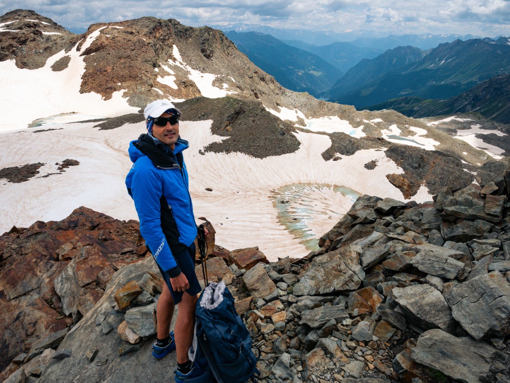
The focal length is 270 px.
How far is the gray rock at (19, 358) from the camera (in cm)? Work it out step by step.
Opposite edges: (12, 362), (26, 353)
Actual span: about 41.1 cm
Span in the image = sqrt((26 - 12)^2 + (362 - 353)^2) = 17 px
Depth = focal length * actual span / span in the image = 270 * 41.1 / 17 = 652.8 cm
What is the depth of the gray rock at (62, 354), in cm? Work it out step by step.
Opposite edges: (52, 357), (71, 350)
Actual span: about 41.8 cm
Span in the image = sqrt((71 - 52)^2 + (357 - 350)^2) = 20 px
Depth = focal length * actual span / span in the image = 270 * 41.8 / 20 = 564.3 cm
